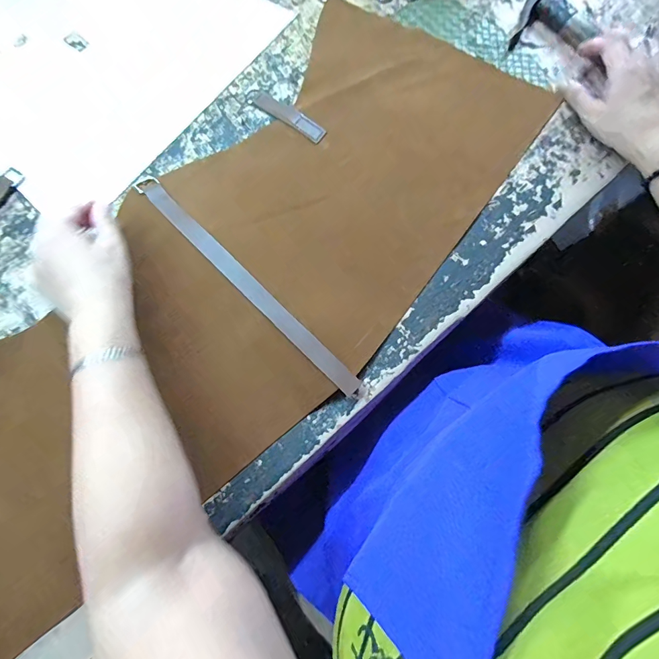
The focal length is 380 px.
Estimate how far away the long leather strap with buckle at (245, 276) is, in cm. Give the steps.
Edge pixels: (141, 180), (358, 394)
Physical size ≈ 31.2 cm
Size in pixels = √((358 − 141)² + (394 − 180)²) = 305 px
Distance = focal length × physical size ÷ size in pixels = 380 × 31.2 ÷ 305 = 38.9 cm
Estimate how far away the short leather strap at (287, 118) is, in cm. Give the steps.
Edge pixels: (251, 92), (323, 138)
Physical size ≈ 9.9 cm
Size in pixels = √((323 − 251)² + (138 − 92)²) = 85 px
Distance = focal length × physical size ÷ size in pixels = 380 × 9.9 ÷ 85 = 44.3 cm
